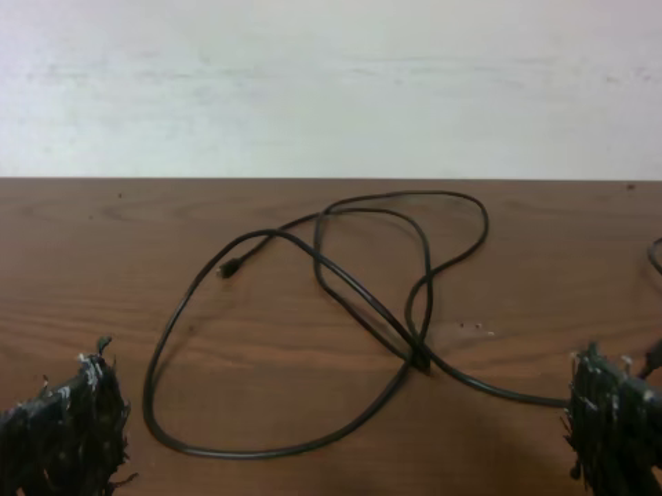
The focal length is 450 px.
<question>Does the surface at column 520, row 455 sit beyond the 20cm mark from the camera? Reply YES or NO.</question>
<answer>YES</answer>
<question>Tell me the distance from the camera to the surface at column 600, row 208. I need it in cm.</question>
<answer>49.6</answer>
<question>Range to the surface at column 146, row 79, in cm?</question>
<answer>56.7</answer>
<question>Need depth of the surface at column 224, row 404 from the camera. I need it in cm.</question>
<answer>30.2</answer>
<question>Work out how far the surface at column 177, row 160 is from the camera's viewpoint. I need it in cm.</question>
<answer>62.1</answer>
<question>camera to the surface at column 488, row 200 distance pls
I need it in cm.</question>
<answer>52.9</answer>
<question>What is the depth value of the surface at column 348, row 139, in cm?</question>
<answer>59.0</answer>
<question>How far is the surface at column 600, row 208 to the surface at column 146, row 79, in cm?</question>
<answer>56.8</answer>
